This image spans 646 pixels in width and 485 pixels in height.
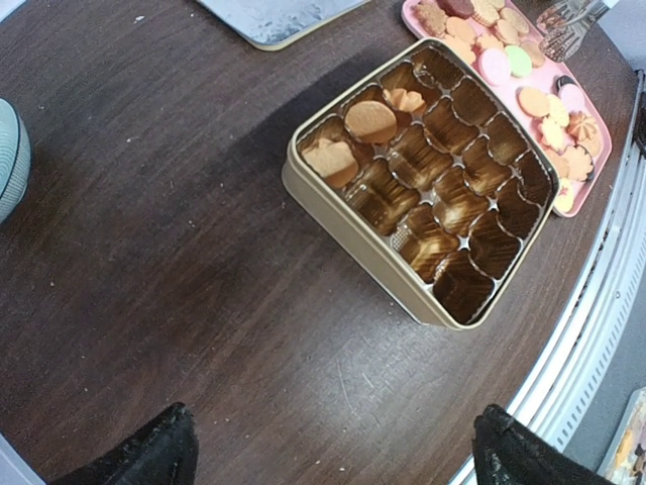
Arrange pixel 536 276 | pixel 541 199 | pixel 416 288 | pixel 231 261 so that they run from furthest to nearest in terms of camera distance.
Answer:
1. pixel 536 276
2. pixel 541 199
3. pixel 231 261
4. pixel 416 288

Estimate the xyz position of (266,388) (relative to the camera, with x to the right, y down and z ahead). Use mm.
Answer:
(-48, 100, 236)

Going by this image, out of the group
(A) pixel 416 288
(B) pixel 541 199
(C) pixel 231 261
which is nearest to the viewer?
(A) pixel 416 288

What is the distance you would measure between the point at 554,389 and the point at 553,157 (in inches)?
10.10

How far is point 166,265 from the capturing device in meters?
0.230

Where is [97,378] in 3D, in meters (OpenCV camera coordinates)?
(-0.179, 0.095, 0.205)

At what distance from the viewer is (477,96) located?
10.29 inches

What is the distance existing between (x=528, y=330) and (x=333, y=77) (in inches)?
12.09

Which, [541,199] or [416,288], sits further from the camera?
[541,199]

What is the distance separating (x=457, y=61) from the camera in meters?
0.251

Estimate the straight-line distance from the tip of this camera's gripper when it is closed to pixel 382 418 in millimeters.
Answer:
183

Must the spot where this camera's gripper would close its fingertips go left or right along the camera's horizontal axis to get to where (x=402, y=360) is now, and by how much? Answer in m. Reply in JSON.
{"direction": "right", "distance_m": 0.056}

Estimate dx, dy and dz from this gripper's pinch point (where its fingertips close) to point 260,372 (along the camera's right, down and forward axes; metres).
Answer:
(-0.053, 0.034, 0.143)

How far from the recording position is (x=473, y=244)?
0.267m

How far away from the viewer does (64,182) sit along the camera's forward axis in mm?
215

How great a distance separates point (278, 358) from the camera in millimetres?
241

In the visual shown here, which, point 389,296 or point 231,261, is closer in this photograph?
point 231,261

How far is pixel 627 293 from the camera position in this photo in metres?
0.346

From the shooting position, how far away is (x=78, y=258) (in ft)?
0.698

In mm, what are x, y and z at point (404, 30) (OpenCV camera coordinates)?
(78, -239, 308)

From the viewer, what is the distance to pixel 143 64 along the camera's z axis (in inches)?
9.49

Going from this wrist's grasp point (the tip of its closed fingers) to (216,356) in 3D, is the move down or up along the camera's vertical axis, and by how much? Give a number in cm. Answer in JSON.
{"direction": "down", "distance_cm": 2.2}

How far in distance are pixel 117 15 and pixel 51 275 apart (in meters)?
0.259

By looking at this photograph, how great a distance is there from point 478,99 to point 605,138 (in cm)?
28.6

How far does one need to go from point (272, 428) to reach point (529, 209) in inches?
10.82

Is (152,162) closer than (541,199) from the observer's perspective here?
Yes

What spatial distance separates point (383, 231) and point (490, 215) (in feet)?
0.282
